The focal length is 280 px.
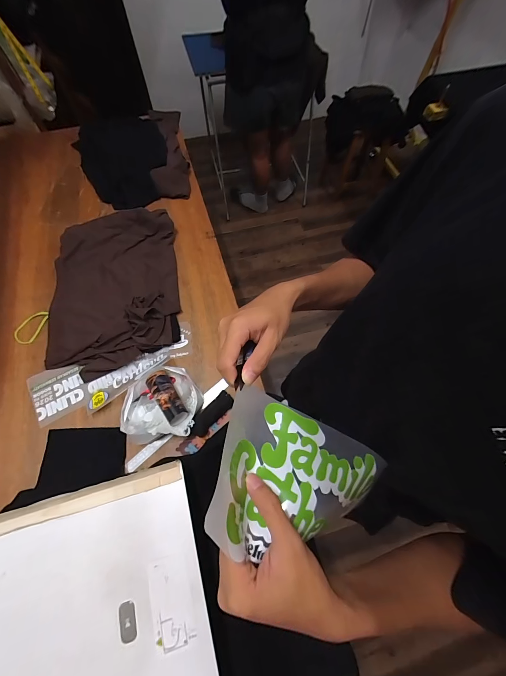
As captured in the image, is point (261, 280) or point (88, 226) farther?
point (261, 280)

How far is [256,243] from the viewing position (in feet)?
6.641

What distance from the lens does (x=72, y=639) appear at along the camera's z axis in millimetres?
420

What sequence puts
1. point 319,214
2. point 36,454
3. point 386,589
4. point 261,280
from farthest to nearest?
1. point 319,214
2. point 261,280
3. point 36,454
4. point 386,589

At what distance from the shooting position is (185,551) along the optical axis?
0.468 metres

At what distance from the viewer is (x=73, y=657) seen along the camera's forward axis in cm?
41.2

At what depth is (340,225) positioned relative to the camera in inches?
83.30

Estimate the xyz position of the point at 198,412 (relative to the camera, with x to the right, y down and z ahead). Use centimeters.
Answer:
(-13.9, 18.9, 71.0)

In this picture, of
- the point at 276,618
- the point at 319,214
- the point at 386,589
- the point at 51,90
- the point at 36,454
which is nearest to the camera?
the point at 276,618

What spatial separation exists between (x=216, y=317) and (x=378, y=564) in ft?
2.272

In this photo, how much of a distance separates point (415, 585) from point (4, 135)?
5.963 ft

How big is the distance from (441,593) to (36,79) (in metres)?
1.825

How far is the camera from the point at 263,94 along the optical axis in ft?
4.360

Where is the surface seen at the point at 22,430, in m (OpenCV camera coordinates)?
(-0.588, 0.236, 0.710)

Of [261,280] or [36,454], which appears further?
[261,280]

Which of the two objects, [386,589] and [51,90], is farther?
[51,90]

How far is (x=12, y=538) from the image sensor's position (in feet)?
1.564

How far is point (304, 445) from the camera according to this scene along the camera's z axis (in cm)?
29.2

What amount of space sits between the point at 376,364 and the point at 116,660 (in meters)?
0.576

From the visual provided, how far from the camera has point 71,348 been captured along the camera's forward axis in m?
0.773

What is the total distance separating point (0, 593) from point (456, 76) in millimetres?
2470

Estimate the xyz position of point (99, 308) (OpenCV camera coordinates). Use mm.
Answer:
(-457, -88, 829)

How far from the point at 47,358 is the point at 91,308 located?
0.181m
